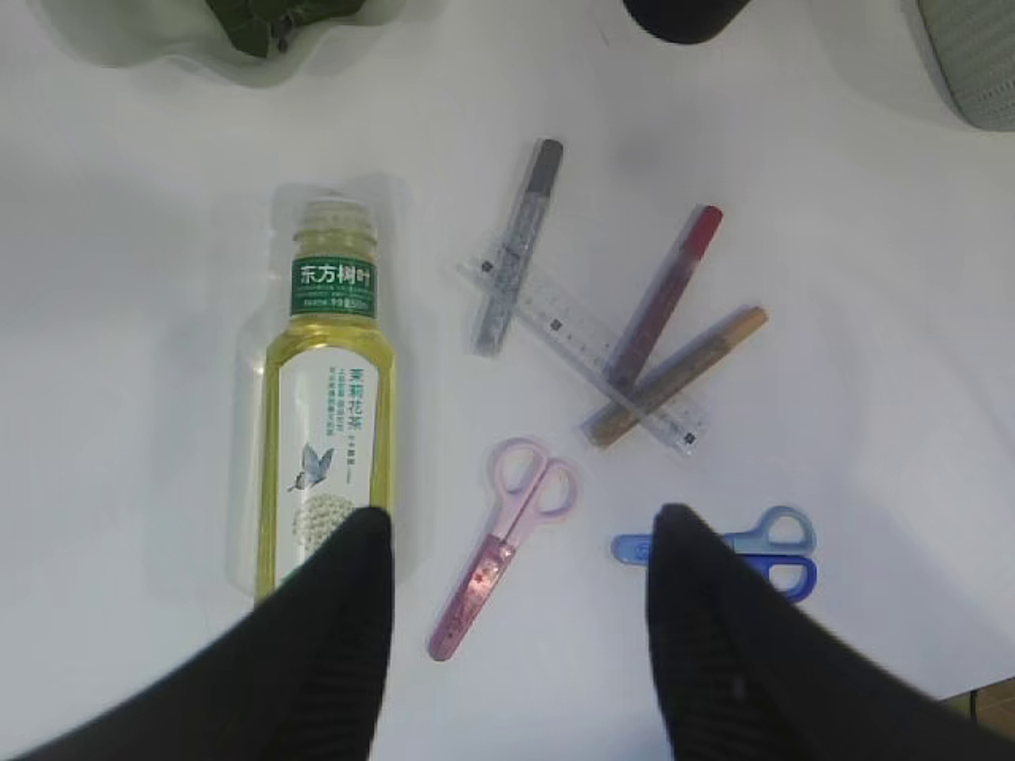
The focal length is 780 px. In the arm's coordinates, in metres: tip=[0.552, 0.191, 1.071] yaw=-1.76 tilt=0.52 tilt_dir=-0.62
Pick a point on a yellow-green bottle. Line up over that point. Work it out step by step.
Yellow-green bottle: pixel (329, 368)
Where the gripper would land: (389, 483)
Error right in the picture ≈ -0.030 m
Error up in the picture ≈ 0.053 m
Picture right, in the arm's axes = (cos(yaw), sin(yaw)) = (cos(-1.76), sin(-1.76)) = (-0.188, -0.982)
Picture up, in the arm's axes = (-sin(yaw), cos(yaw)) = (0.982, -0.188)
Move = error right × picture right + error up × picture up = -0.030 × (-0.188, -0.982) + 0.053 × (0.982, -0.188) = (0.058, 0.019) m
New position = tip + move = (0.552, 0.191) + (0.058, 0.019) = (0.610, 0.210) m
Distance to move = √(0.058² + 0.019²) = 0.061 m
Lined up already (within 0.02 m)? 0.061 ≥ 0.02, so no
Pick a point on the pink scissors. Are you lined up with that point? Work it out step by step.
Pink scissors: pixel (524, 511)
Where the gripper would land: (389, 483)
Error right in the picture ≈ 0.077 m
Error up in the picture ≈ -0.018 m
Picture right, in the arm's axes = (cos(yaw), sin(yaw)) = (cos(-1.76), sin(-1.76)) = (-0.188, -0.982)
Picture up, in the arm's axes = (-sin(yaw), cos(yaw)) = (0.982, -0.188)
Move = error right × picture right + error up × picture up = 0.077 × (-0.188, -0.982) + (-0.018) × (0.982, -0.188) = (-0.032, -0.072) m
New position = tip + move = (0.552, 0.191) + (-0.032, -0.072) = (0.520, 0.119) m
Distance to move = √((-0.032)² + (-0.072)²) = 0.079 m
Lined up (within 0.02 m)? 0.079 ≥ 0.02, so no
